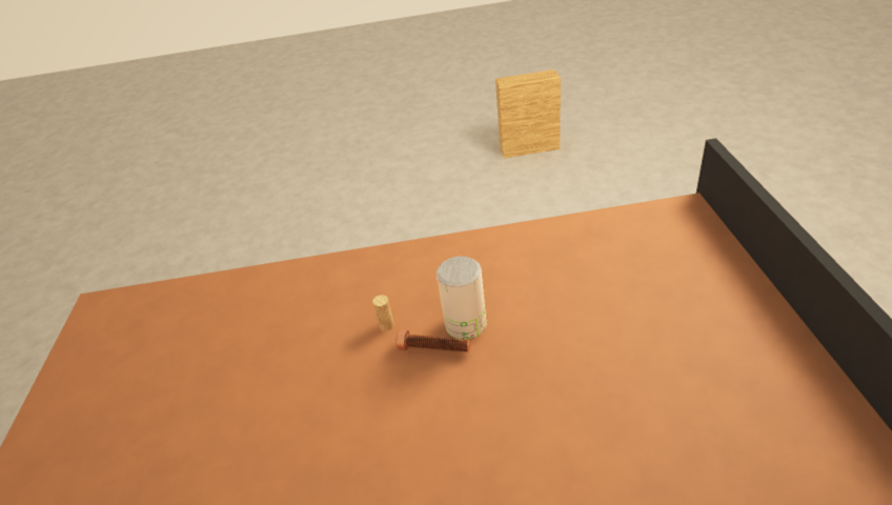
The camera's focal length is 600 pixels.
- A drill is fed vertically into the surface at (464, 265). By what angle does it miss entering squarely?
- 0 degrees.
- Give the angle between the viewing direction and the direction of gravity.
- 51 degrees.
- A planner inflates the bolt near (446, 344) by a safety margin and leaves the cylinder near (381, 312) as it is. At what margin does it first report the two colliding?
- 3 cm.
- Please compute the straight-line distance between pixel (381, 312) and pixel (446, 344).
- 12 cm.
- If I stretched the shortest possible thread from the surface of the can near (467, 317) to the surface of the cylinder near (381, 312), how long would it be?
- 8 cm.
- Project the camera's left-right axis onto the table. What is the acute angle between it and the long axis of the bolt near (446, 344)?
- 12 degrees.
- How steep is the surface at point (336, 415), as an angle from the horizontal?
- 0 degrees.
